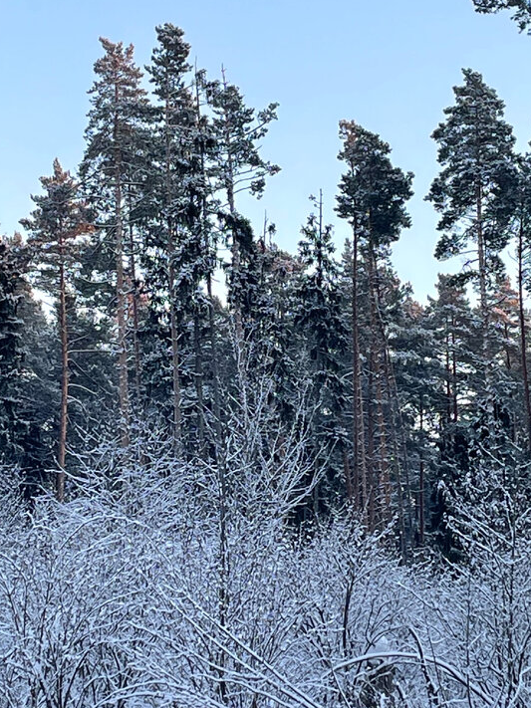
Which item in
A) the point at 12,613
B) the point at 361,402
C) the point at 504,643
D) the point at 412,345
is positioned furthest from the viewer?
the point at 412,345

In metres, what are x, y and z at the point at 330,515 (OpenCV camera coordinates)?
(2.15, 5.37, 27.19)

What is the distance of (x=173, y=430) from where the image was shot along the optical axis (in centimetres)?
2547

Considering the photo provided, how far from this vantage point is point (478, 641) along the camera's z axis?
7.62 m

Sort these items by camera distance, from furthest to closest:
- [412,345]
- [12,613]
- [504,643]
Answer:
1. [412,345]
2. [504,643]
3. [12,613]

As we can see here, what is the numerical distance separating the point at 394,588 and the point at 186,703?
551 cm

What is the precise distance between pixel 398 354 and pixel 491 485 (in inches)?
1146

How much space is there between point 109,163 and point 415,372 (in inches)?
845

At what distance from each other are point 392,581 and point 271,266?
23.7 metres

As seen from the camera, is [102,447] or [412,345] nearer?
[102,447]

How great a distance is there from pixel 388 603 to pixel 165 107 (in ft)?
73.4

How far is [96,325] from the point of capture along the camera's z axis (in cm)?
3939

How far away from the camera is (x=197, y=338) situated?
83.2 feet

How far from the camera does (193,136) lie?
24826 millimetres

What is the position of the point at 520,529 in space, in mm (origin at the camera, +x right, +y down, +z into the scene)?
(2541, 1749, 8226)

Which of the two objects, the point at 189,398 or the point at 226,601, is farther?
the point at 189,398

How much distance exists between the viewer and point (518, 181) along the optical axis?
2683 cm

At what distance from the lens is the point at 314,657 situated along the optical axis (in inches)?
292

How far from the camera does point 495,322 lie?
90.5 feet

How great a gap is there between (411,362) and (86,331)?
15.6 meters

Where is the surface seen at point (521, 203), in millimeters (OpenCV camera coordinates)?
(8448, -4978, 27214)

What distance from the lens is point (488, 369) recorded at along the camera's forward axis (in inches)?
973

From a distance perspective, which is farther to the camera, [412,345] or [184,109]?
[412,345]
